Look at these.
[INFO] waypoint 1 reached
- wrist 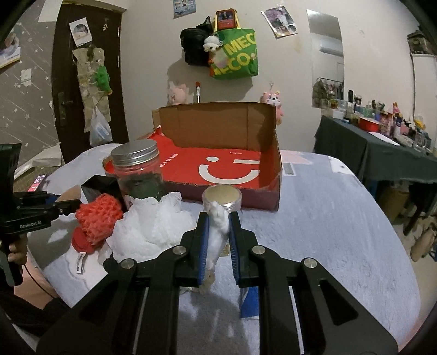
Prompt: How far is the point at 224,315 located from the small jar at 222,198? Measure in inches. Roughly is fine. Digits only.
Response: 5

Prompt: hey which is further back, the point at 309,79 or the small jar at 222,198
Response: point at 309,79

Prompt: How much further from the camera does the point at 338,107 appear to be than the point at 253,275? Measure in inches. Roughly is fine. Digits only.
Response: 36

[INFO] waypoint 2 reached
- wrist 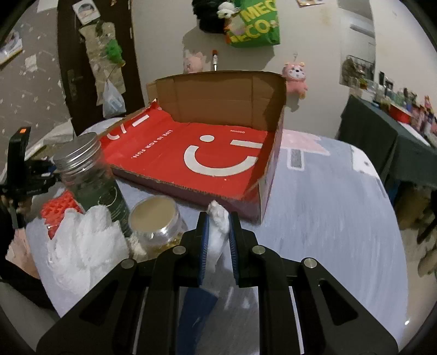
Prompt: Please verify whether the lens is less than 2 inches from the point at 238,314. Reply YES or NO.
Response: NO.

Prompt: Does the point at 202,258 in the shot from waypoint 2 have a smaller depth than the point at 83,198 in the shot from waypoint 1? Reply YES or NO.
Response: YES.

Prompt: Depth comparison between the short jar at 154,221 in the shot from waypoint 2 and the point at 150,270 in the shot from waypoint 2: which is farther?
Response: short jar at 154,221 in the shot from waypoint 2

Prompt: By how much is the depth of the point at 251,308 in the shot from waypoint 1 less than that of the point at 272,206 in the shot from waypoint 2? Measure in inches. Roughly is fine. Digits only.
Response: 4

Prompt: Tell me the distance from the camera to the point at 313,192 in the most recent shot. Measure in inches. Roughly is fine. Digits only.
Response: 9

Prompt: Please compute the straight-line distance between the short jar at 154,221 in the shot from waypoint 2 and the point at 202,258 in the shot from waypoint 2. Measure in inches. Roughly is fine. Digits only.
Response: 2

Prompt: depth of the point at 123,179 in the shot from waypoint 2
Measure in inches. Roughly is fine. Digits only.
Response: 11

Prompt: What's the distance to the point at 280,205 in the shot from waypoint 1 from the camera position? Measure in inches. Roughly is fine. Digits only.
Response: 10

